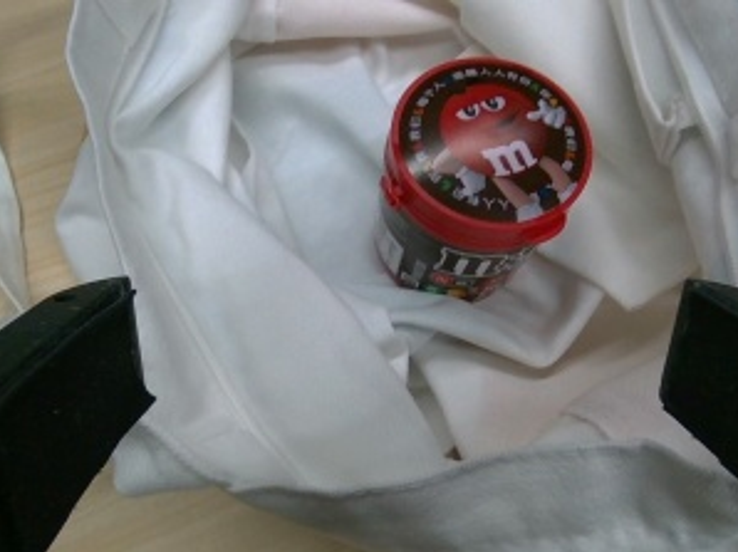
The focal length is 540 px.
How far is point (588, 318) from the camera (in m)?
0.204
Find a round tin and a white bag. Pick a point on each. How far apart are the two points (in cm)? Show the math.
Round tin: pixel (489, 152), depth ≈ 16.3 cm
White bag: pixel (330, 375), depth ≈ 16.6 cm
Offset in the image plane ≈ 8.3 cm
Depth offset = 16.6 - 16.3 = 0.3 cm
Straight-line distance = √(offset in the image plane² + depth offset²) = √(8.3² + 0.3²) = 8.3 cm
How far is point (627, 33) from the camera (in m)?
0.212
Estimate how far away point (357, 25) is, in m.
0.258
